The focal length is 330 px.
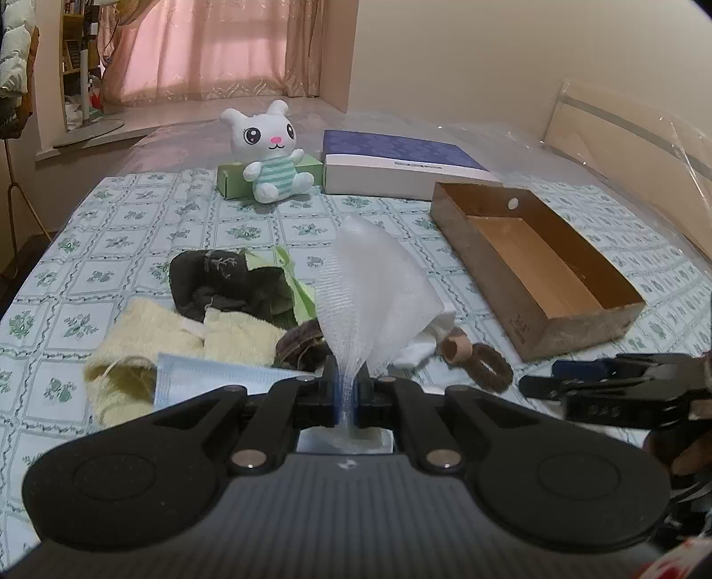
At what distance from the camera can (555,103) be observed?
1.453 m

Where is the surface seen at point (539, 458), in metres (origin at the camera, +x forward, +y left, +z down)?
(0.054, -0.040, 0.037)

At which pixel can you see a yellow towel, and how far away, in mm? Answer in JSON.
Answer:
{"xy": [179, 342], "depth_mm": 233}

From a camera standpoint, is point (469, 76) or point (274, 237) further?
point (469, 76)

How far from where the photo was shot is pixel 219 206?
51.8 cm

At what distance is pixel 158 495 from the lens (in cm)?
4.4

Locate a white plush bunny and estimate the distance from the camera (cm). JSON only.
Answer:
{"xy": [270, 150], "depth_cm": 49.8}

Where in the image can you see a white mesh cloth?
(370, 284)

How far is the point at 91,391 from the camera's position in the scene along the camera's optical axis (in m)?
0.199

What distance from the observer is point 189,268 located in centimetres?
29.5

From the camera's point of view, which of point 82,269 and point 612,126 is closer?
point 82,269

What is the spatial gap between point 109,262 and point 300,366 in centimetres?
31.9

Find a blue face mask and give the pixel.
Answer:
(209, 380)

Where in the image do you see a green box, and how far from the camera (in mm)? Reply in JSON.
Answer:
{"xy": [232, 177], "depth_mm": 534}

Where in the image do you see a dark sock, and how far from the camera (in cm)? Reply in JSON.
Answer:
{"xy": [213, 281], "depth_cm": 30.0}

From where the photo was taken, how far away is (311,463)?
0.198 feet

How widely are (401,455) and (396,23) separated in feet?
5.049

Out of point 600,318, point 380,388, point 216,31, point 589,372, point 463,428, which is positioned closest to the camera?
point 463,428

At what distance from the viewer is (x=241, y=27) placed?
1468mm

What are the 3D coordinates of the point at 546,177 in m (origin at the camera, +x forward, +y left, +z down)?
(0.916, -0.659, -0.350)

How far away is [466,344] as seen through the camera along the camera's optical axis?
0.987 ft

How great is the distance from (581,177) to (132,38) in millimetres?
2489

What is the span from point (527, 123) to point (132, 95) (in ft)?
7.717
